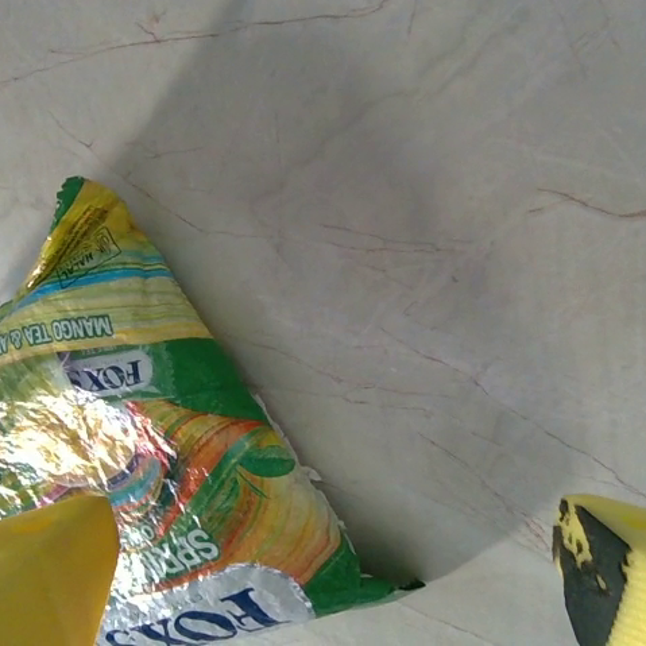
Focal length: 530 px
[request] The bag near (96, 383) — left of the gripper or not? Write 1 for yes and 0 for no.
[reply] 1
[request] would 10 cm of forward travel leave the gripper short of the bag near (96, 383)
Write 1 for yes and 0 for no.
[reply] 0
